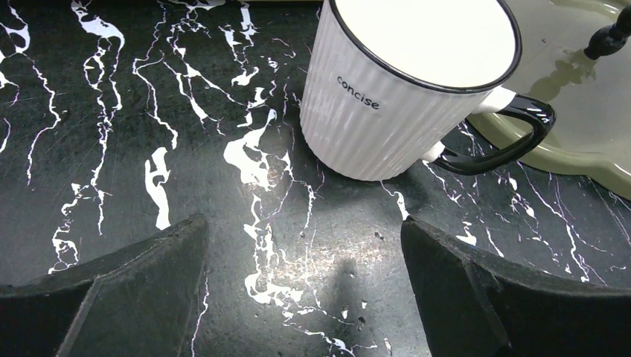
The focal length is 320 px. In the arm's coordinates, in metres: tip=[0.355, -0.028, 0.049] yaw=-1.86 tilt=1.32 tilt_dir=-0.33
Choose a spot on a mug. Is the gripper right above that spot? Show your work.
Mug: at (402, 97)
Where the gripper would land: (293, 240)
Gap right in the picture ≈ 0.031 m
Gap up in the picture ≈ 0.037 m
Picture right, in the arm's axes = (cos(yaw), sin(yaw)) = (cos(-1.86), sin(-1.86)) = (-0.285, -0.958)
Picture up, in the arm's axes = (-sin(yaw), cos(yaw)) = (0.958, -0.285)
Move = gap right · picture right + gap up · picture up = 0.031 · (-0.285, -0.958) + 0.037 · (0.958, -0.285) = (0.027, -0.040) m
New position = tip + move = (0.355, -0.028) + (0.027, -0.040) = (0.382, -0.068) m
Distance to move = √(0.027² + (-0.040)²) = 0.048 m
Lined up (within 0.02 m)? 0.048 ≥ 0.02, so no
